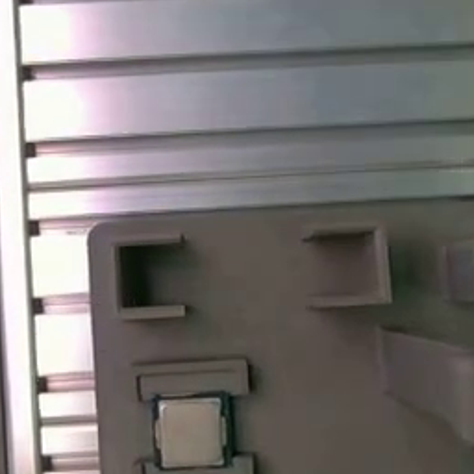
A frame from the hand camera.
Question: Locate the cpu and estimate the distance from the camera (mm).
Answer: (189, 432), 353 mm

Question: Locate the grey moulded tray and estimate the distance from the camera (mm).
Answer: (291, 393), 369 mm

